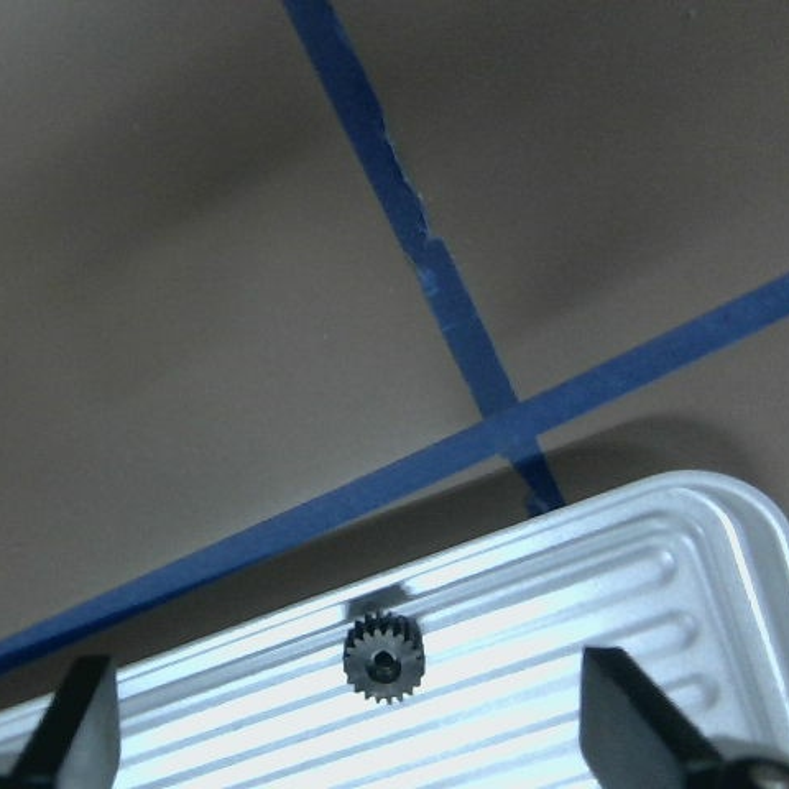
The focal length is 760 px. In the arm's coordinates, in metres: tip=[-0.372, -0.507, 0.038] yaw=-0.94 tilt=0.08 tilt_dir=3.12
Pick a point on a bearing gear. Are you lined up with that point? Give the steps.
Bearing gear: pixel (385, 661)
Going straight down, the gripper lands at: (340, 569)
Gap right in the picture ≈ 0.011 m
Gap up in the picture ≈ -0.022 m
Picture right, in the arm's axes = (cos(yaw), sin(yaw)) = (cos(-0.94), sin(-0.94)) = (0.590, -0.808)
Picture up, in the arm's axes = (-sin(yaw), cos(yaw)) = (0.808, 0.590)
Move = gap right * picture right + gap up * picture up = 0.011 * (0.590, -0.808) + (-0.022) * (0.808, 0.590) = (-0.011, -0.022) m
Goal = tip + move = (-0.372, -0.507) + (-0.011, -0.022) = (-0.383, -0.529) m
Length of the move = sqrt((-0.011)^2 + (-0.022)^2) = 0.025 m
Lined up (within 0.02 m)? 0.025 >= 0.02, so no
